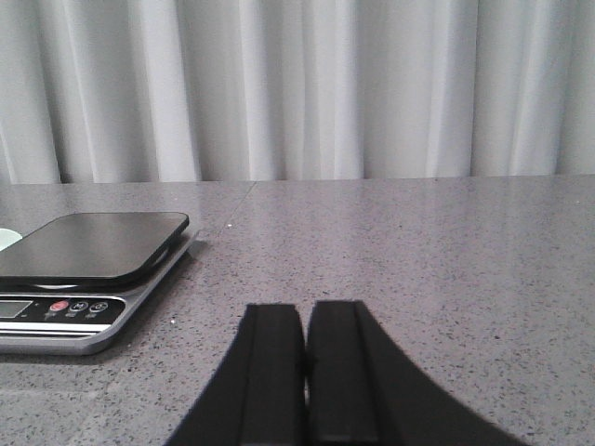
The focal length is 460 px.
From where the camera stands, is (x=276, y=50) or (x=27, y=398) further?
(x=276, y=50)

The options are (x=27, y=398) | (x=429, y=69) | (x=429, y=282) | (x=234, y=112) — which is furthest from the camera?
(x=234, y=112)

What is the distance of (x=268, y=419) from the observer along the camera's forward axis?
0.220 feet

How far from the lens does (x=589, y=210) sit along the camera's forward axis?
1.788 feet

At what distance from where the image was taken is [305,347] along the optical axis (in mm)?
101

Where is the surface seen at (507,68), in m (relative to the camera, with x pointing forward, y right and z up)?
(0.667, 0.307, 0.208)

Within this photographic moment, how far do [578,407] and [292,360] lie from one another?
0.241 metres

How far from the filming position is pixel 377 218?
546 millimetres

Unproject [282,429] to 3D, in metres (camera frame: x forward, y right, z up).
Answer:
(0.065, -0.002, -0.031)

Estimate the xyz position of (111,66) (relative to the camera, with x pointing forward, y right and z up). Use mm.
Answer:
(727, -289, 230)

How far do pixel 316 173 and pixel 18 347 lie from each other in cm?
51.9

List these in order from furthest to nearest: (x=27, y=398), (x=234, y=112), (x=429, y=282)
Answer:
1. (x=234, y=112)
2. (x=429, y=282)
3. (x=27, y=398)

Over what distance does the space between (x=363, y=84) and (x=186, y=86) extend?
0.271 metres

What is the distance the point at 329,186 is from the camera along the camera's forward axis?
0.696 meters

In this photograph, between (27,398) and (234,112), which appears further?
(234,112)

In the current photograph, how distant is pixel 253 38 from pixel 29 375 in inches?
21.20

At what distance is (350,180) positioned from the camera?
719 millimetres

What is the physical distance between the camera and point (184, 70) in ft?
2.305

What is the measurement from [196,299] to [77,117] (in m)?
0.528

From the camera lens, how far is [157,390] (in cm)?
27.5

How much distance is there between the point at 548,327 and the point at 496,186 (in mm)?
374

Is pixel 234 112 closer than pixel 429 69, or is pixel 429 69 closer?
pixel 429 69

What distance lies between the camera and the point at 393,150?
0.729 meters
